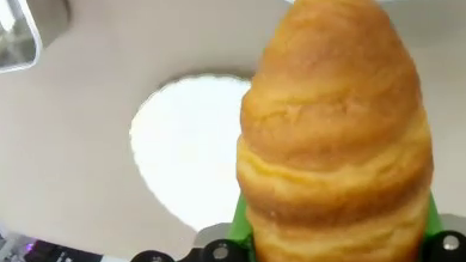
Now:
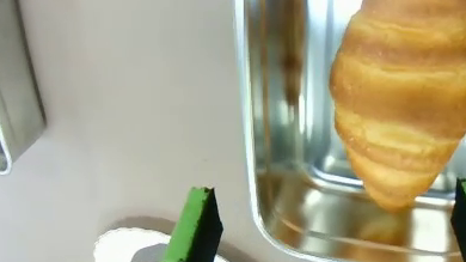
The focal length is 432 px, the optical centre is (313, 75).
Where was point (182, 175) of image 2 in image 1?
[201, 7]
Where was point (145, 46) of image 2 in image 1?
out of view
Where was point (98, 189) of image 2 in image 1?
[128, 65]
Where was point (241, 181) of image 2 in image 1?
out of view
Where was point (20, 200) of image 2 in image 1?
[58, 124]
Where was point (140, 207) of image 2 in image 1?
[169, 66]
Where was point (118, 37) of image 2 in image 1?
out of view
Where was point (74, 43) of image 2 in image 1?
out of view
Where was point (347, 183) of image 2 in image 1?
out of view
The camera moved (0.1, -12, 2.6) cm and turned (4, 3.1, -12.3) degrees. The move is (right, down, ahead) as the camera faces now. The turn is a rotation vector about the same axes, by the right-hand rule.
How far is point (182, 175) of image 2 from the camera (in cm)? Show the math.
In image 1: (201, 7)
Lens distortion: too large to triangulate
Depth by eye ≈ 29.3 cm
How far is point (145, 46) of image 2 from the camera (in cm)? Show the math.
In image 1: out of view, so can't triangulate
Depth by eye ≈ 25.3 cm
